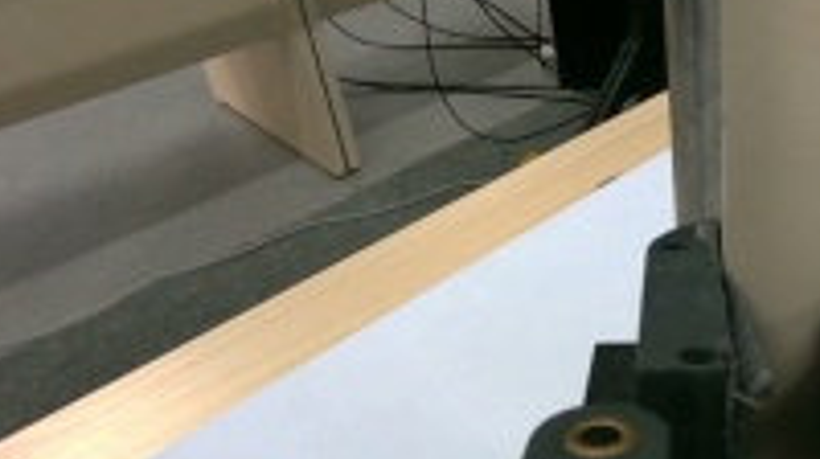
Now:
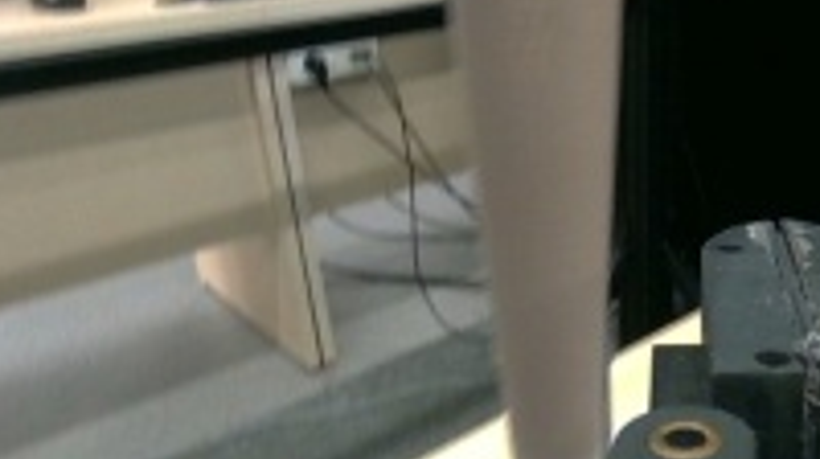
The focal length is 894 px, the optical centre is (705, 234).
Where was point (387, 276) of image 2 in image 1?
[403, 85]
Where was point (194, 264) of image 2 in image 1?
[207, 81]
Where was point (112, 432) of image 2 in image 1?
[155, 241]
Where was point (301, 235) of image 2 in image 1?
[314, 41]
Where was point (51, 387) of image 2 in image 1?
[87, 203]
